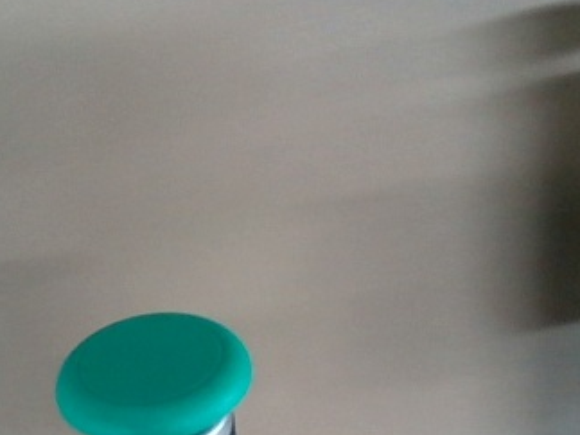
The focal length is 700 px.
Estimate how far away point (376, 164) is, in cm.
23.4
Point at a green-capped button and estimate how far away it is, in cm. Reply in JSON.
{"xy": [151, 381], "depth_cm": 12.5}
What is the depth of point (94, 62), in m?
0.215
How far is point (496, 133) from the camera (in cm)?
23.1
